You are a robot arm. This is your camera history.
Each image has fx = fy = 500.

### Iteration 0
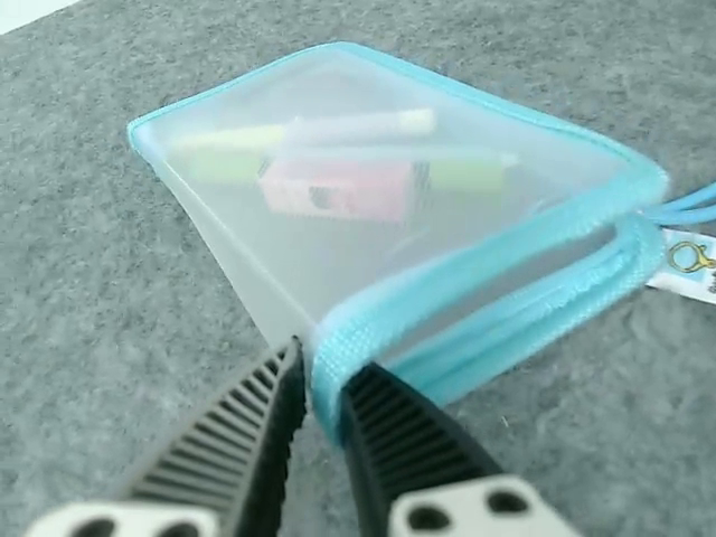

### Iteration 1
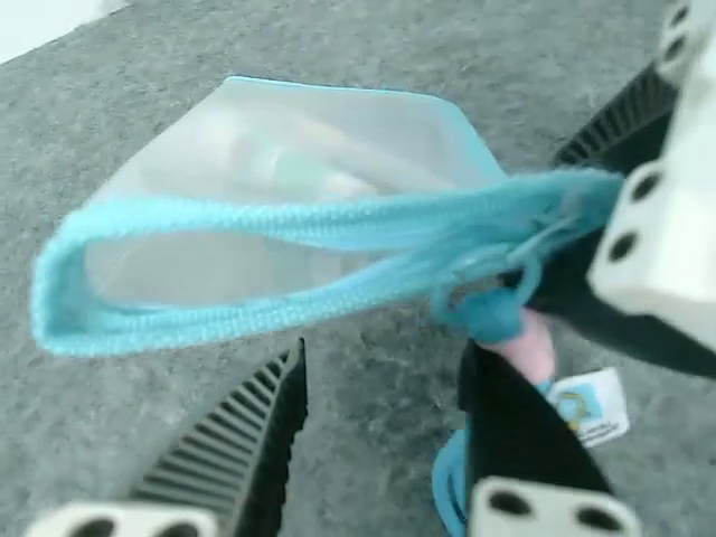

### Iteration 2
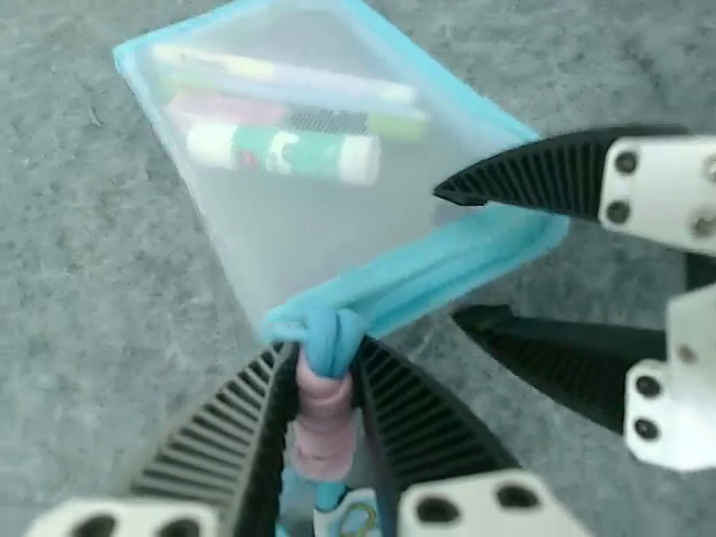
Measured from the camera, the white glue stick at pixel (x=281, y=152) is 23.3 cm away.
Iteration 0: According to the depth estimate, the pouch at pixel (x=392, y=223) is 19.2 cm from the camera.
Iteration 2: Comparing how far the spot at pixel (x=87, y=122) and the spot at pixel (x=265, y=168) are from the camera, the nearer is the spot at pixel (x=265, y=168).
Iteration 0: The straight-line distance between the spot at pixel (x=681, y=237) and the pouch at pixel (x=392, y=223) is 10.4 cm.
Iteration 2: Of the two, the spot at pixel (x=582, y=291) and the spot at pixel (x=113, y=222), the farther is the spot at pixel (x=113, y=222).
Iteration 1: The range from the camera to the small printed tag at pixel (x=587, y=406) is 17.9 cm.
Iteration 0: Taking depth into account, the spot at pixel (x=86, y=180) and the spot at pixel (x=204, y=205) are 7.1 cm apart.
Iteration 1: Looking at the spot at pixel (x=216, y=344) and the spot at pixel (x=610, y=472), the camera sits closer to the spot at pixel (x=610, y=472).
